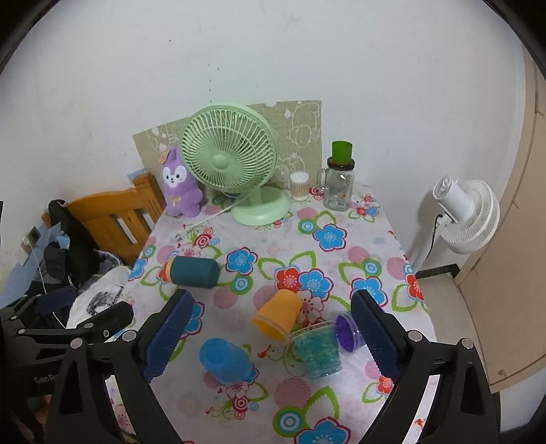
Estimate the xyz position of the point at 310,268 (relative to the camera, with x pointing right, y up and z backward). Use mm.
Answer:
(84, -75, -439)

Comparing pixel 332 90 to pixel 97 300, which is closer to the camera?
pixel 332 90

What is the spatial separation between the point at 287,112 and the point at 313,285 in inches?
17.83

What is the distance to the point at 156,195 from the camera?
649mm

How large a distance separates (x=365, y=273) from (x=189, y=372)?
0.402m

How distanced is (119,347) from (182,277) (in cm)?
37.5

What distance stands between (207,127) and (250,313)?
14.22 inches

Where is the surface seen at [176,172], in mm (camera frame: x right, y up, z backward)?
(-278, 178, -556)

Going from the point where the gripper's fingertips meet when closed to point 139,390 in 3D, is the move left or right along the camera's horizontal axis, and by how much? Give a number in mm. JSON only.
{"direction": "left", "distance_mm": 43}

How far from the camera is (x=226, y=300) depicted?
0.406 meters

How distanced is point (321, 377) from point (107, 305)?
0.662 meters

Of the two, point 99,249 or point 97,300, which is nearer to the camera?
point 97,300

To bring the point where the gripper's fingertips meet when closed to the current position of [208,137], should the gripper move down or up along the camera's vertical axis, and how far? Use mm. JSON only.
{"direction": "up", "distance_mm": 219}

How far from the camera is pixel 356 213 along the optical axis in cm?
55.2

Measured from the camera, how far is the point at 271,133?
0.366 m

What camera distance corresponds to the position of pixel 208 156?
15.22 inches

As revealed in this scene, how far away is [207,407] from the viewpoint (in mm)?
248

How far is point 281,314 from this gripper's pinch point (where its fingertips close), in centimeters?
20.2

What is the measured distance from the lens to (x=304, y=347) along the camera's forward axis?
271 millimetres

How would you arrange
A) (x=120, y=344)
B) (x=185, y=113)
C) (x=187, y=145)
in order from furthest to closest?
(x=185, y=113), (x=187, y=145), (x=120, y=344)

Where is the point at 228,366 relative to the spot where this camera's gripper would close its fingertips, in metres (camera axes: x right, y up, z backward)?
(-0.059, -0.145, -0.112)

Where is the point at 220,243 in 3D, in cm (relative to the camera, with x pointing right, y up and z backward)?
(-13.0, -2.5, -52.8)

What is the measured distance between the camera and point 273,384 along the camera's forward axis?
0.913 feet

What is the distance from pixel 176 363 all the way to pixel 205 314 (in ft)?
0.394

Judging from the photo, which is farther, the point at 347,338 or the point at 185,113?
the point at 185,113

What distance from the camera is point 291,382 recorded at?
277 millimetres

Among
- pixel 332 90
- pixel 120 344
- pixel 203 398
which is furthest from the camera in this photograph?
pixel 332 90
